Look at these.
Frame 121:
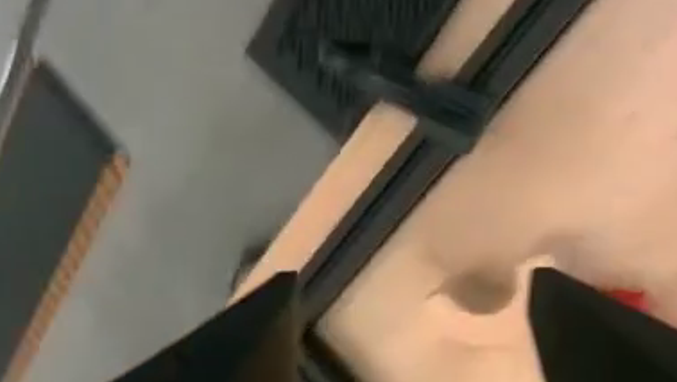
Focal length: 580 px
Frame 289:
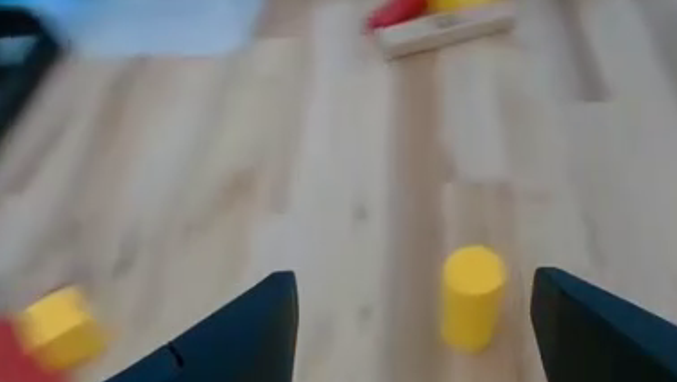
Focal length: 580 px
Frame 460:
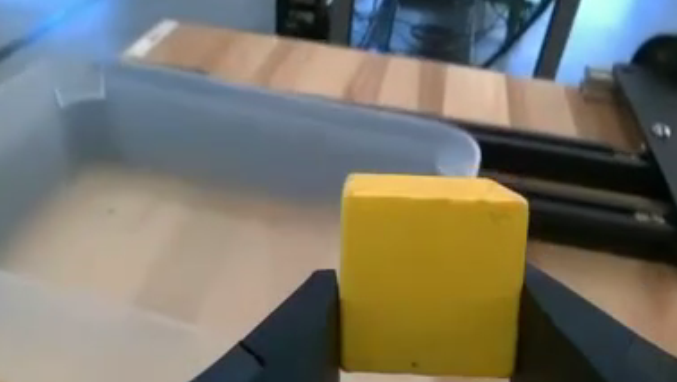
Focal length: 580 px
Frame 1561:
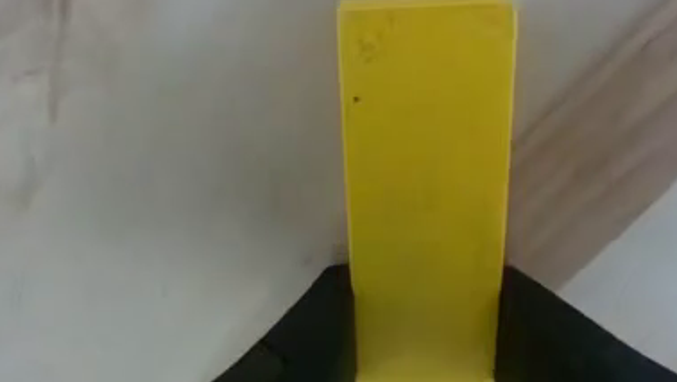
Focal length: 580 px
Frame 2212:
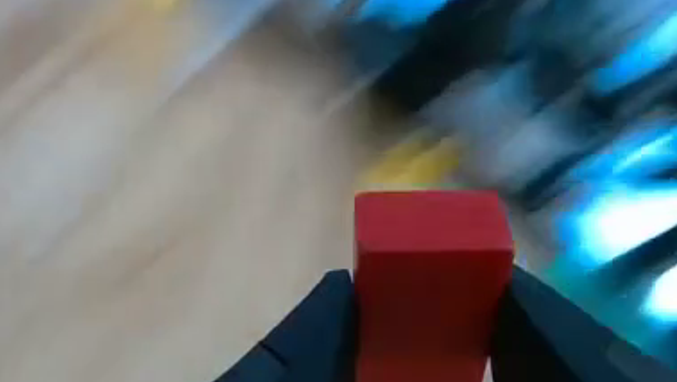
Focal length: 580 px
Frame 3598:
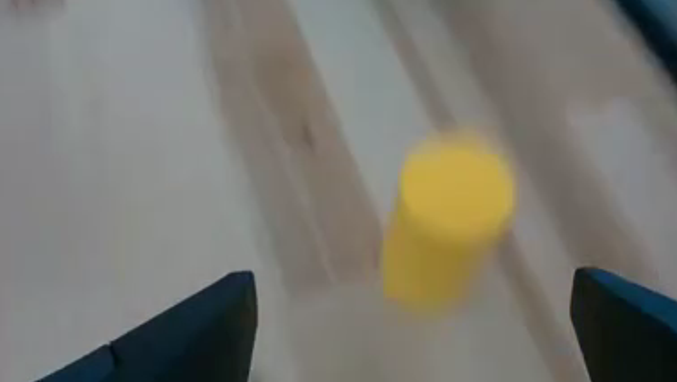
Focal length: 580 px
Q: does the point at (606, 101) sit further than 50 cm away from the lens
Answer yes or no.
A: No
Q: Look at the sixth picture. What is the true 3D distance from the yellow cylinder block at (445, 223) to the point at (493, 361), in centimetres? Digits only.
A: 6.9
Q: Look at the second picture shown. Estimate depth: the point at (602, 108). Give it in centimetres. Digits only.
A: 43.6
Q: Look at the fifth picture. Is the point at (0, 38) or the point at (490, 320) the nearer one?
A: point at (490, 320)
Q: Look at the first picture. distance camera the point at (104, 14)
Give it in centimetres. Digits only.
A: 166.3
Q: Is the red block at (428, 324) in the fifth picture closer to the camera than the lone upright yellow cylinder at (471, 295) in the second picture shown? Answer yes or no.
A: Yes
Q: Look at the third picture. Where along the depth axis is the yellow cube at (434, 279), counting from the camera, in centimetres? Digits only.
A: 9.1
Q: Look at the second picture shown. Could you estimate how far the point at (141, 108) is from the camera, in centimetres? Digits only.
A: 49.8
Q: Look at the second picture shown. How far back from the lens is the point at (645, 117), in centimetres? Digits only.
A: 42.4
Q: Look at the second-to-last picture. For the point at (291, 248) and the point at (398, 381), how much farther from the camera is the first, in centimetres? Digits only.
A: 30.8
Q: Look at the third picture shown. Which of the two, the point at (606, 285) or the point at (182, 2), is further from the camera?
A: point at (182, 2)
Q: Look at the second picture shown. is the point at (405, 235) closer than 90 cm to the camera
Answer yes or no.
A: Yes
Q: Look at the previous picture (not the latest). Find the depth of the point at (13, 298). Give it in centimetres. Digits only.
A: 28.1
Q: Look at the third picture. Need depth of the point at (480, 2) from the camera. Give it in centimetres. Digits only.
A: 280.5
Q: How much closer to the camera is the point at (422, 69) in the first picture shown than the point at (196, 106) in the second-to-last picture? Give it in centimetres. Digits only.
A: 18.1
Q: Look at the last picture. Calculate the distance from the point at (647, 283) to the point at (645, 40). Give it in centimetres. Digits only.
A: 11.9
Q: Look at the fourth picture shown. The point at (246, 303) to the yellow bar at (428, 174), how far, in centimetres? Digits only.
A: 4.5
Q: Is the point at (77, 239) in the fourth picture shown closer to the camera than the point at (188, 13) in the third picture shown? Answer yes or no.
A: Yes
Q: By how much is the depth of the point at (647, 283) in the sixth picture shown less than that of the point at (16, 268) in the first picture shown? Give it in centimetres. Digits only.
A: 192.1
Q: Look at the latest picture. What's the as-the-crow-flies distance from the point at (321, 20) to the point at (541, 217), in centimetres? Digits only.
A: 12.5
